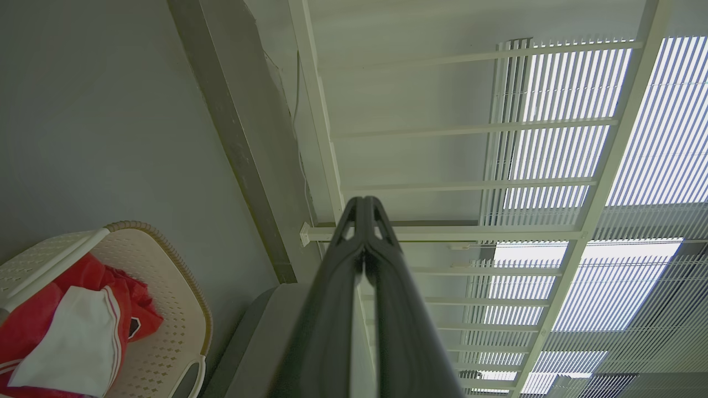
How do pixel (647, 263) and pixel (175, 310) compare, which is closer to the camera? Pixel (175, 310)
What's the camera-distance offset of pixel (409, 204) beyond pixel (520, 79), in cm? 31 centimetres
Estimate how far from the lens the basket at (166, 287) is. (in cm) 43 centimetres
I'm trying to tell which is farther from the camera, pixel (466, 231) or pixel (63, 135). Pixel (466, 231)
